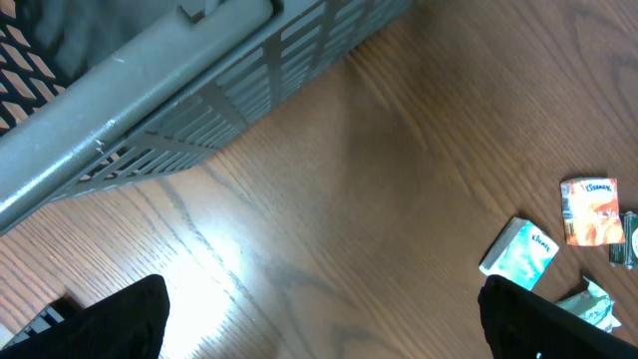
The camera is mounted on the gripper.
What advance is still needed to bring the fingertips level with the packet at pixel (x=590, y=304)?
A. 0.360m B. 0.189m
B
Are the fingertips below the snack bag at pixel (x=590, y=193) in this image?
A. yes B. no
A
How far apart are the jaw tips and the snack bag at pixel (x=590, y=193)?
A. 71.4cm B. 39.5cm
B
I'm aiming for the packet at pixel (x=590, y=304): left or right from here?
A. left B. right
B
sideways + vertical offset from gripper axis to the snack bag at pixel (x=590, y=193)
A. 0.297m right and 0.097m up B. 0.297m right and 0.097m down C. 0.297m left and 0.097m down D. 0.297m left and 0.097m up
B
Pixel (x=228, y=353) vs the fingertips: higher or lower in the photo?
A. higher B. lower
B
